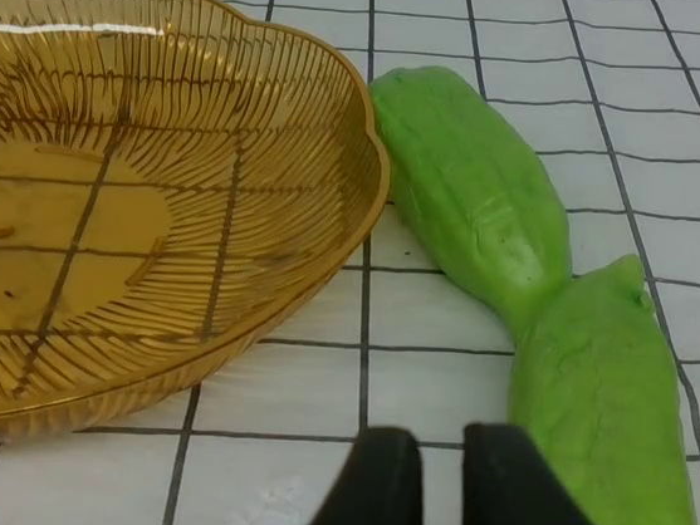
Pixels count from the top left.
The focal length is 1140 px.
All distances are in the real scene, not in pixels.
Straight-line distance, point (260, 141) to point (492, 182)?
Close to 0.109 meters.
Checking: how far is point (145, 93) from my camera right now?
About 0.454 meters.
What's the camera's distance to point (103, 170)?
Roughly 0.423 meters from the viewpoint.
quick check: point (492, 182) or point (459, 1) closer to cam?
That's point (492, 182).
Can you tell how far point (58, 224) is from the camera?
Point (58, 224) sits about 0.395 meters away.
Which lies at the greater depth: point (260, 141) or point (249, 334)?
It's point (260, 141).
